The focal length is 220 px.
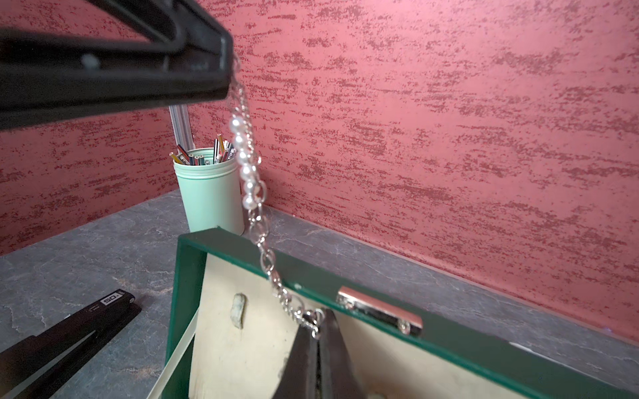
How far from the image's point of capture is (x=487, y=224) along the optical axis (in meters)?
0.38

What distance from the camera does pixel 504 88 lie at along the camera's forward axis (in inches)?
12.03

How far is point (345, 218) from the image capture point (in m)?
0.51

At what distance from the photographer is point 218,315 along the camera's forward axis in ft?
0.47

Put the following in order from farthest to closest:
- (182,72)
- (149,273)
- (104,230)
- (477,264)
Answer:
(104,230) > (477,264) > (149,273) > (182,72)

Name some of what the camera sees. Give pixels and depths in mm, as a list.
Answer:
- clasp (379, 311): 86 mm
- cup (210, 197): 394 mm
- lid (450, 341): 82 mm

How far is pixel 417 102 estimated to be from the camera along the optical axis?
1.184 feet

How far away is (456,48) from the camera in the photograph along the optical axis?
0.32 meters

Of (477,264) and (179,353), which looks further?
(477,264)

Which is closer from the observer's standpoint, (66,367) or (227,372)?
(227,372)

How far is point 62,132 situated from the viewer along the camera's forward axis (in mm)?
464

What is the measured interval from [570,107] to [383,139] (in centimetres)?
23.5

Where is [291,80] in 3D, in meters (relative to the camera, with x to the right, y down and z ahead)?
(-0.048, -0.216, 0.454)

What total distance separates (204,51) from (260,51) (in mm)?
475

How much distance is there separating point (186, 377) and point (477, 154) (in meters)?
0.43

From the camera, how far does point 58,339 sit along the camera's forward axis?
0.23 metres

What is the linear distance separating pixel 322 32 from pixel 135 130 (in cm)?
52.3

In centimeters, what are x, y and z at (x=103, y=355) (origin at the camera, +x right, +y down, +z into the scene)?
(-25.3, 17.8, 26.5)
